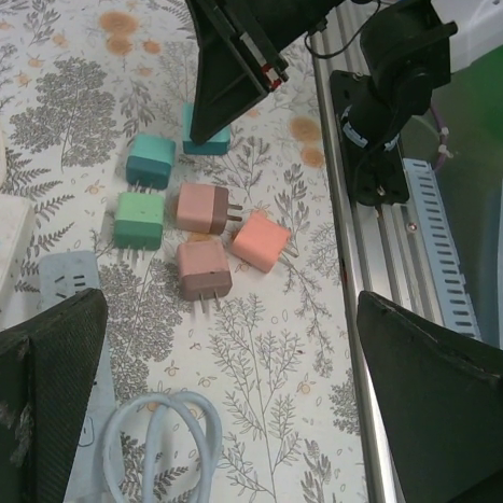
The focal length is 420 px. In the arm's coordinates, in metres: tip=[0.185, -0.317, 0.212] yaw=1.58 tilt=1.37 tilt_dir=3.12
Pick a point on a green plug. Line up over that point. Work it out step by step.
Green plug: at (138, 228)
Where the gripper would land: (187, 393)
Gap right in the image ~ -0.051 m
Gap up in the image ~ 0.128 m
Image right, in the arm's axes = (cos(yaw), sin(yaw)) = (cos(1.58), sin(1.58)) = (-0.009, 1.000)
Image up, in the arm's axes = (-sin(yaw), cos(yaw)) = (-1.000, -0.009)
Move = gap right * image right + gap up * image up = -0.051 * (-0.009, 1.000) + 0.128 * (-1.000, -0.009) = (-0.128, -0.052) m
Goal = tip + move = (0.185, -0.317) + (-0.128, -0.052) = (0.057, -0.369) m
Distance to move = sqrt((-0.128)**2 + (-0.052)**2) = 0.138 m
Lined up to begin with (within 0.02 m)? 0.138 >= 0.02, so no
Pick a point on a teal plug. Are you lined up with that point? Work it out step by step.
Teal plug: at (152, 155)
Where the gripper would land: (187, 393)
Gap right in the image ~ -0.047 m
Gap up in the image ~ 0.208 m
Image right, in the arm's axes = (cos(yaw), sin(yaw)) = (cos(1.58), sin(1.58)) = (-0.009, 1.000)
Image up, in the arm's axes = (-sin(yaw), cos(yaw)) = (-1.000, -0.009)
Move = gap right * image right + gap up * image up = -0.047 * (-0.009, 1.000) + 0.208 * (-1.000, -0.009) = (-0.208, -0.049) m
Goal = tip + move = (0.185, -0.317) + (-0.208, -0.049) = (-0.023, -0.366) m
Distance to move = sqrt((-0.208)**2 + (-0.049)**2) = 0.214 m
Lined up (within 0.02 m)? 0.214 >= 0.02, so no
